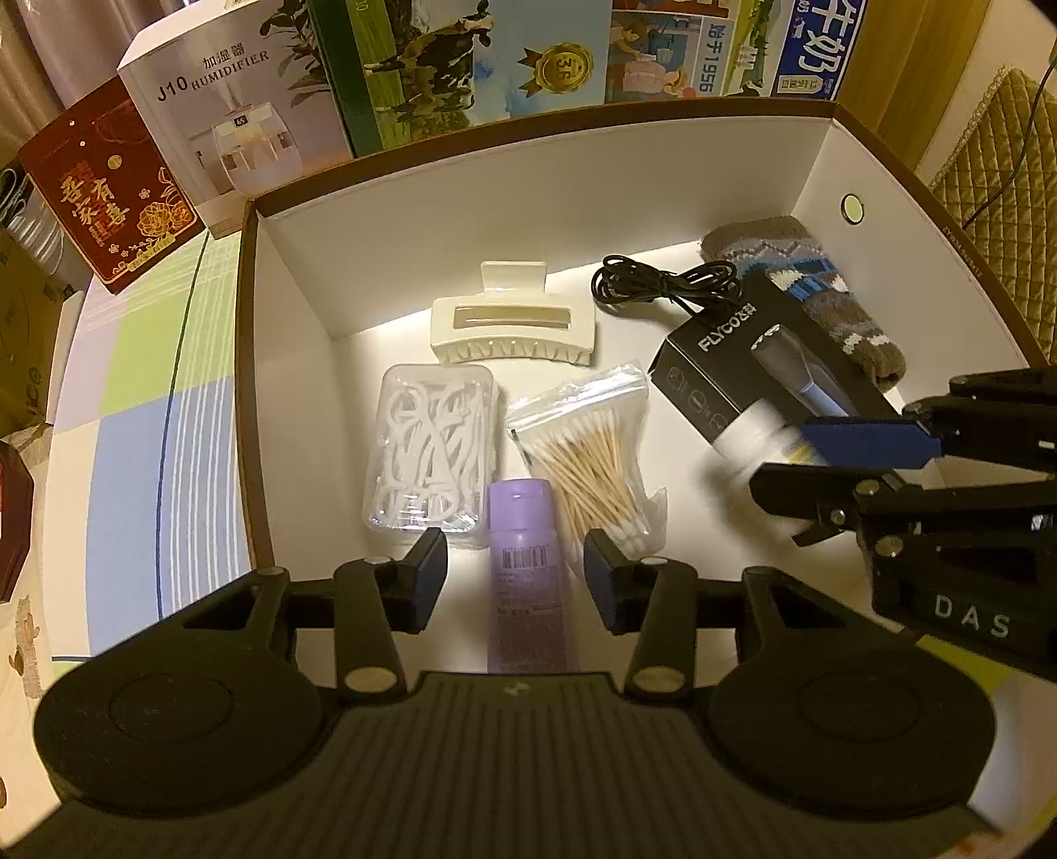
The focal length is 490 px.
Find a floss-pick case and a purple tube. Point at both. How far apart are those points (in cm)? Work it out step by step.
Floss-pick case: pixel (430, 456), depth ≈ 22.7 cm
Purple tube: pixel (526, 569), depth ≈ 20.2 cm
Gap across the image ≈ 6.4 cm
Depth gap = 22.7 − 20.2 = 2.5 cm
Distance = √(gap across the image² + depth gap²) = √(6.4² + 2.5²) = 6.9 cm
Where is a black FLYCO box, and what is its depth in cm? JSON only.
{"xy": [740, 371], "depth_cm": 21.4}
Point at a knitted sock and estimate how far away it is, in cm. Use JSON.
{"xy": [806, 291], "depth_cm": 23.6}
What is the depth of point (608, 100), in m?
0.367
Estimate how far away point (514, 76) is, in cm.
29.4
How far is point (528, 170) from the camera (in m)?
0.216
